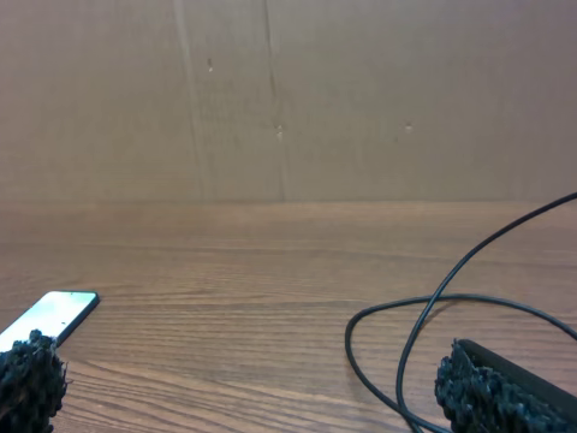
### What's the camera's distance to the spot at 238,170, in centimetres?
66.0 centimetres.

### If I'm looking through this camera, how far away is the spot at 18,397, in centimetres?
7.3 centimetres.

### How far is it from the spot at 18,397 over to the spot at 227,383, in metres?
0.270 metres.

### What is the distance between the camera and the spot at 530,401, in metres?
0.071 metres.

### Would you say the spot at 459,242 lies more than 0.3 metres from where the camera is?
Yes.

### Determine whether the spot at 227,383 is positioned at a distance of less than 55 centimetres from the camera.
Yes.

